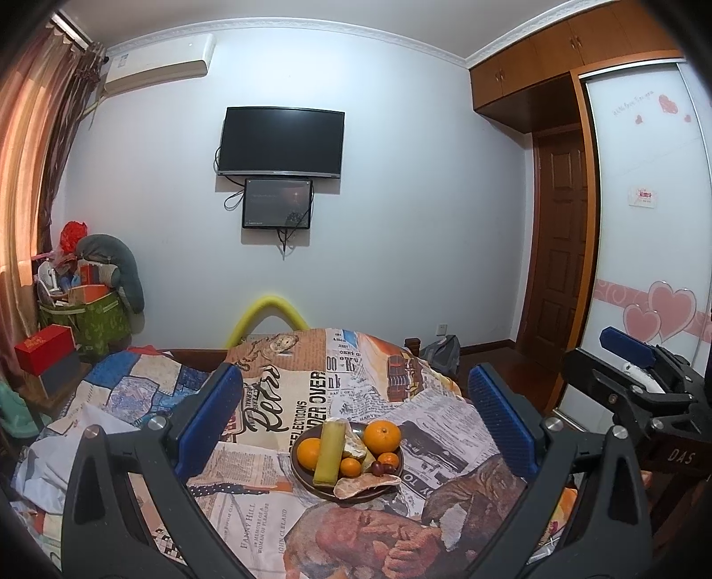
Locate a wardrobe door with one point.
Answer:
[645, 223]

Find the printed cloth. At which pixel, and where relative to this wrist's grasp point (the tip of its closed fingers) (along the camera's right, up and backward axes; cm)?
[285,401], offset (-17.6, -24.8, -49.1)

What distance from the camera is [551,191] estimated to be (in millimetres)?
1797

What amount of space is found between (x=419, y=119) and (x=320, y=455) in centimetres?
202.4

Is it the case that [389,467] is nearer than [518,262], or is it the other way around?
[389,467]

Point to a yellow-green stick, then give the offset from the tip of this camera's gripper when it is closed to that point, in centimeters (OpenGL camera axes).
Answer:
(330, 452), offset (-3.9, -21.4, -22.7)

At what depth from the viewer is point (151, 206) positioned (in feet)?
4.270

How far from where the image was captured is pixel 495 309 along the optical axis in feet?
7.293

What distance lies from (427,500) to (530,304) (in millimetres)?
2307

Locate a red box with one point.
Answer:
(45, 350)

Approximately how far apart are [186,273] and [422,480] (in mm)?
1646

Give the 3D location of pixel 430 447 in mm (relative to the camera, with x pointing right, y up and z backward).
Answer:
(145, -312, -454)

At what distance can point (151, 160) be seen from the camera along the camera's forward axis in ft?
4.043

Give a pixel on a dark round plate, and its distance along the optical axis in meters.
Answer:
[307,481], 0.346 meters

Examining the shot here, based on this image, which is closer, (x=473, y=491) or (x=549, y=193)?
(x=473, y=491)

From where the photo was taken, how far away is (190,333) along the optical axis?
152.8 centimetres

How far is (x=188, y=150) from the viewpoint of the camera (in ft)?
4.278

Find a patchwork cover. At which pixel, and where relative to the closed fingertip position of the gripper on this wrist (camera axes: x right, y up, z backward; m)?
(134, 392), offset (-0.791, -0.340, -0.547)

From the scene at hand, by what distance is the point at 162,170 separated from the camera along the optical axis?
1.275 meters

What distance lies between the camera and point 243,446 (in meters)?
0.403

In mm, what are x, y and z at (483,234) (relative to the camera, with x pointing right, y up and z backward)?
(1020, 424, -2010)

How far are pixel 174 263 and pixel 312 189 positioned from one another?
0.984 metres

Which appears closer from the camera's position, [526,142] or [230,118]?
[230,118]
